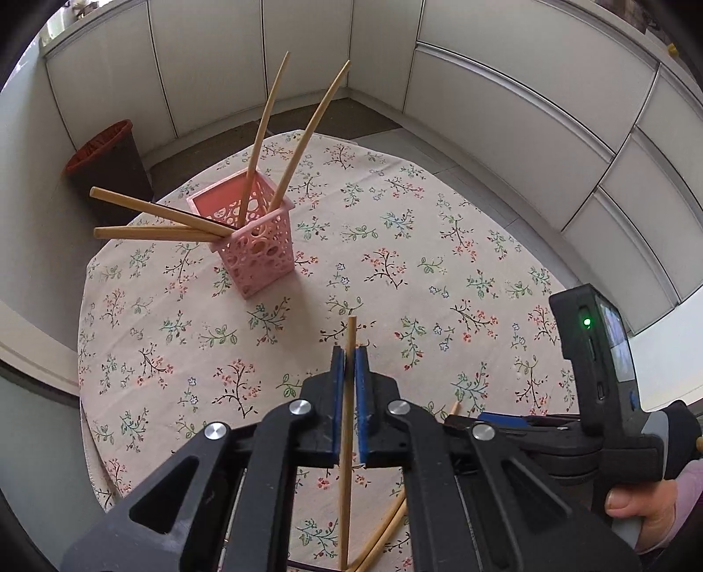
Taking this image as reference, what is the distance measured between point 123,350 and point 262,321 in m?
0.186

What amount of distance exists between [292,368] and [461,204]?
32.7 centimetres

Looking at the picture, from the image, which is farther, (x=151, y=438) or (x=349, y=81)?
(x=349, y=81)

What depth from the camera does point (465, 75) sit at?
0.589 metres

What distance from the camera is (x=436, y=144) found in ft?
2.959

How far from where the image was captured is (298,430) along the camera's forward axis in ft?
0.238

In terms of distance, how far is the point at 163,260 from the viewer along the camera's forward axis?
28.7 cm

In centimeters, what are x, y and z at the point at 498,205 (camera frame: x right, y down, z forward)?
(49.3, -27.8, 78.7)

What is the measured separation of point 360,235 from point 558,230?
0.695m

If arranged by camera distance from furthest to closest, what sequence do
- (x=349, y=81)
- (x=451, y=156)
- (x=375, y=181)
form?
(x=349, y=81) > (x=451, y=156) > (x=375, y=181)

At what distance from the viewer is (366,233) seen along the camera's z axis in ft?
1.078

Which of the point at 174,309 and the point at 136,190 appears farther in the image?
the point at 136,190

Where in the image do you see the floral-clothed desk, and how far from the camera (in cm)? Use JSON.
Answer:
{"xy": [440, 247], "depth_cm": 32.7}

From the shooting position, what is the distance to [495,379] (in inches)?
9.64

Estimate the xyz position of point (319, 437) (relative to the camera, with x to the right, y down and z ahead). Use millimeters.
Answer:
(-10, 44, 71)

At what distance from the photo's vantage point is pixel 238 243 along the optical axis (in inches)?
8.23

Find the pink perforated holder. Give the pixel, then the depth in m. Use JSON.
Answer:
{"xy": [253, 240], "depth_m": 0.217}

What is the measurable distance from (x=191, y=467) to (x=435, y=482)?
0.204ft

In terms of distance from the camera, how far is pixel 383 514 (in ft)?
0.577
